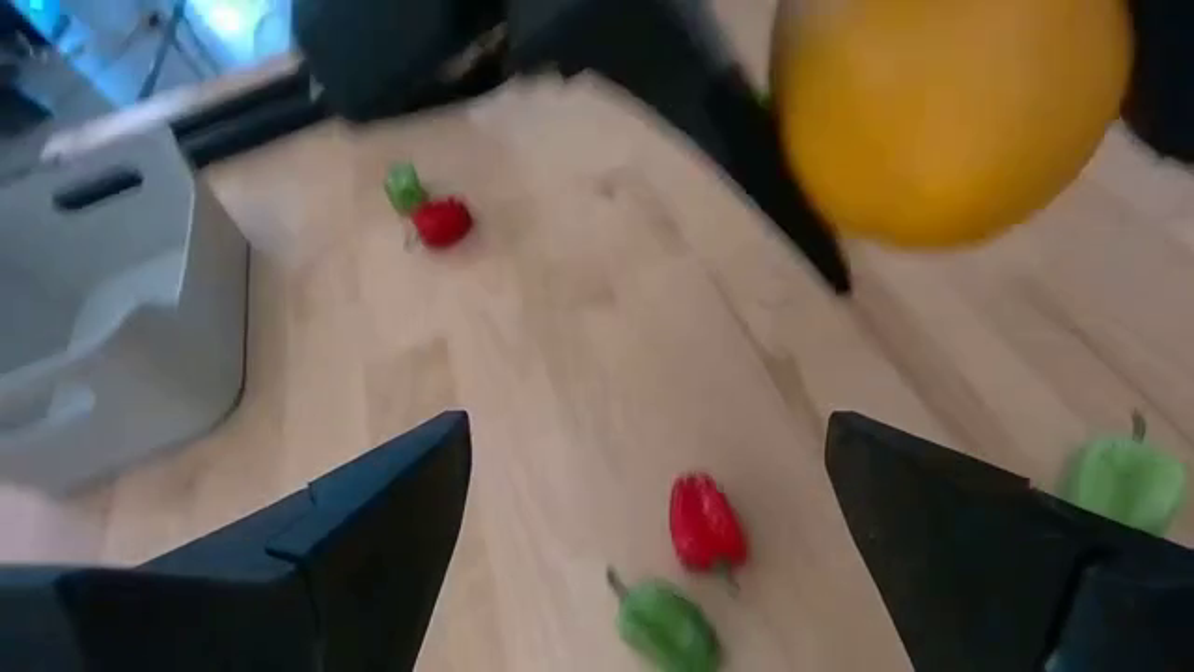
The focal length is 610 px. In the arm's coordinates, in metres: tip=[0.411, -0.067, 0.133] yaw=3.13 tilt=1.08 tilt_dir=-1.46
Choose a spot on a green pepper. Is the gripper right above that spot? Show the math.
Green pepper: at (665, 628)
Spot straight below the gripper: (718, 636)
Error right in the picture ≈ -0.017 m
Error up in the picture ≈ 0.003 m
Picture right, in the arm's axes = (cos(yaw), sin(yaw)) = (cos(3.13), sin(3.13)) = (-1.000, 0.012)
Picture up, in the arm's axes = (-sin(yaw), cos(yaw)) = (-0.012, -1.000)
Move = error right * picture right + error up * picture up = -0.017 * (-1.000, 0.012) + 0.003 * (-0.012, -1.000) = (0.017, -0.003) m
New position = tip + move = (0.411, -0.067) + (0.017, -0.003) = (0.428, -0.070) m
Distance to move = sqrt(0.017^2 + (-0.003)^2) = 0.017 m
Lined up (within 0.02 m)? 0.017 < 0.02, so yes
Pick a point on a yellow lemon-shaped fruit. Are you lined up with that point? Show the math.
Yellow lemon-shaped fruit: at (946, 96)
Spot straight below the gripper: (718, 636)
Error right in the picture ≈ 0.051 m
Error up in the picture ≈ 0.026 m
Picture right, in the arm's axes = (cos(yaw), sin(yaw)) = (cos(3.13), sin(3.13)) = (-1.000, 0.012)
Picture up, in the arm's axes = (-sin(yaw), cos(yaw)) = (-0.012, -1.000)
Move = error right * picture right + error up * picture up = 0.051 * (-1.000, 0.012) + 0.026 * (-0.012, -1.000) = (-0.051, -0.025) m
New position = tip + move = (0.411, -0.067) + (-0.051, -0.025) = (0.360, -0.092) m
Distance to move = sqrt((-0.051)^2 + (-0.025)^2) = 0.057 m
Lined up (within 0.02 m)? 0.057 >= 0.02, so no
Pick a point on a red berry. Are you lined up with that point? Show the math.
Red berry: at (441, 217)
Spot straight below the gripper: (718, 636)
Error right in the picture ≈ -0.133 m
Error up in the picture ≈ 0.235 m
Picture right, in the arm's axes = (cos(yaw), sin(yaw)) = (cos(3.13), sin(3.13)) = (-1.000, 0.012)
Picture up, in the arm's axes = (-sin(yaw), cos(yaw)) = (-0.012, -1.000)
Move = error right * picture right + error up * picture up = -0.133 * (-1.000, 0.012) + 0.235 * (-0.012, -1.000) = (0.130, -0.237) m
New position = tip + move = (0.411, -0.067) + (0.130, -0.237) = (0.541, -0.304) m
Distance to move = sqrt(0.130^2 + (-0.237)^2) = 0.270 m
Lined up (within 0.02 m)? 0.270 >= 0.02, so no
